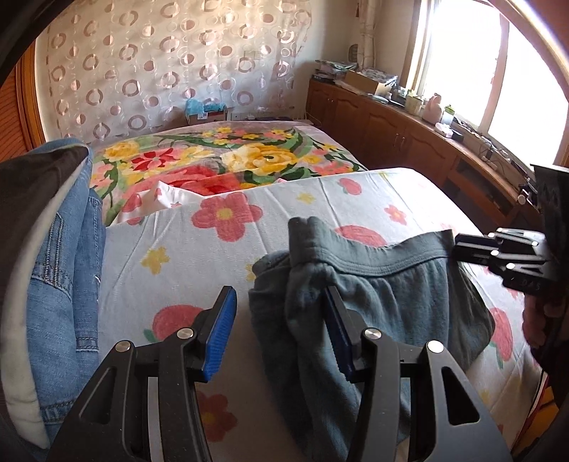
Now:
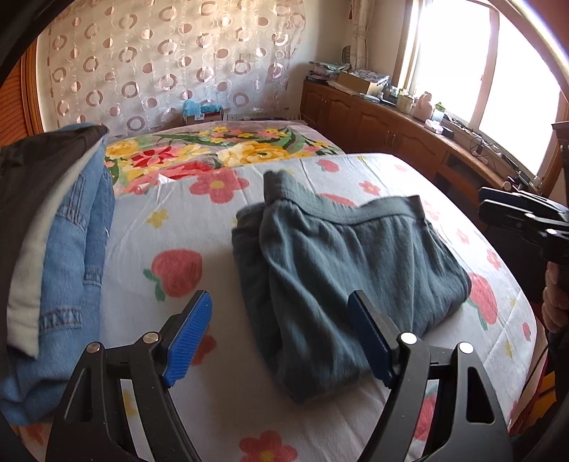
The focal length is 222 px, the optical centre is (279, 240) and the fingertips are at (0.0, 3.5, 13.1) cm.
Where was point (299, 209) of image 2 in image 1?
[334, 270]
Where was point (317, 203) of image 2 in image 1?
[351, 254]
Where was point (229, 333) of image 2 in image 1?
[252, 413]
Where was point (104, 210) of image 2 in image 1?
[92, 250]
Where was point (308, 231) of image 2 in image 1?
[344, 294]
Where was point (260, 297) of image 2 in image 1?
[287, 379]
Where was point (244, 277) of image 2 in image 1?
[267, 356]
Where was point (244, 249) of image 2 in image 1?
[267, 321]
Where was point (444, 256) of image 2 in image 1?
[473, 300]
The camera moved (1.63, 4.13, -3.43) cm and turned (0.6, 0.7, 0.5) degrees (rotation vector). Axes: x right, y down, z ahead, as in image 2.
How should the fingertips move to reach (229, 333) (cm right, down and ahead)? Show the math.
Same point in image 1: (252, 413)
Lens distortion: too large to triangulate
Depth by eye ≈ 13.8 cm
Right of the camera ≈ -3.4 cm
Down from the camera ≈ 6.3 cm
From the fingertips = (right, down, depth) - fingertips = (-3.4, 6.3, 13.8) - (0.0, 3.5, 13.1) = (-3.4, 2.8, 0.7) cm
Would the fingertips close on that exact spot? no
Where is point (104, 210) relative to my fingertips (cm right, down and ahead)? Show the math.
Same point in image 1: (92, 250)
Lens distortion: too large to triangulate
Depth by eye ≈ 16.9 cm
Right of the camera ≈ -17.5 cm
Down from the camera ≈ -3.0 cm
From the fingertips = (right, down, depth) - fingertips = (-17.5, -3.0, 16.9) - (0.0, 3.5, 13.1) = (-17.5, -6.5, 3.8) cm
Would the fingertips close on that exact spot? no
